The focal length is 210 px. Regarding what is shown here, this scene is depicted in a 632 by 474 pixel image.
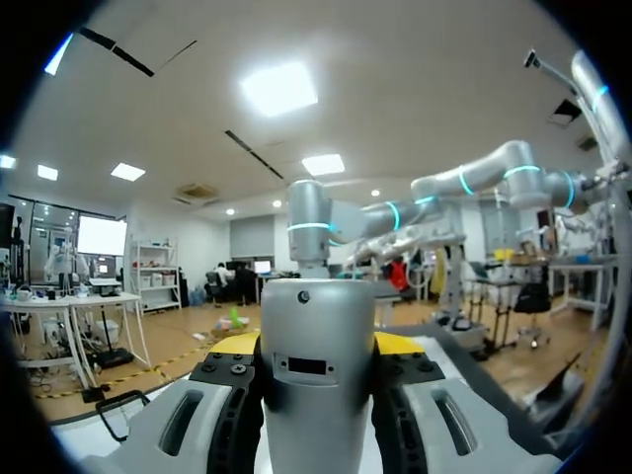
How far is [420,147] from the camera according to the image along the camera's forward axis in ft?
8.826

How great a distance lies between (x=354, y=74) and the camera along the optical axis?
4.745 feet

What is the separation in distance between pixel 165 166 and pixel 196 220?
8.296ft

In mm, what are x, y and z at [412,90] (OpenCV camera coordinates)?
(938, -1579, 1565)

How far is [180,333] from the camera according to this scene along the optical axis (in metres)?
2.397

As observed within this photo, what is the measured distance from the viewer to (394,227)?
2.136 feet

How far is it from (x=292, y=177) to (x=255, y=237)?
226.5cm

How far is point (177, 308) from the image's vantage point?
12.508ft

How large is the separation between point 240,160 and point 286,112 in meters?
1.274

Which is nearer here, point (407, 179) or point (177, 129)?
point (177, 129)

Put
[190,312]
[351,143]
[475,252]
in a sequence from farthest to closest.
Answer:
[475,252] > [190,312] > [351,143]

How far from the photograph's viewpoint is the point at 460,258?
6.143 ft

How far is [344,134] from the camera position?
8.136 feet

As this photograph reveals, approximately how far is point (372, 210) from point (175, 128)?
8.475 feet

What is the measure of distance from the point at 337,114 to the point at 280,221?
3.519 metres

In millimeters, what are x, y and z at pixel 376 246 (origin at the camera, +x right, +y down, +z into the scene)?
(448, 18, 1640)

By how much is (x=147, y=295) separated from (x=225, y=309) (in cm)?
187.9

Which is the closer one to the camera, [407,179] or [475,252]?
[407,179]

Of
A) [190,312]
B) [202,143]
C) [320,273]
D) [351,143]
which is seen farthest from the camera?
[190,312]

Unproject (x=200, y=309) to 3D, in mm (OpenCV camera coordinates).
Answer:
(-2703, 1479, 4012)

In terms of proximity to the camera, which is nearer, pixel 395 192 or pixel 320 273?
pixel 320 273

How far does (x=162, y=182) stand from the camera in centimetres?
300.1

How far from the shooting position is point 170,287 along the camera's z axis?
3743mm
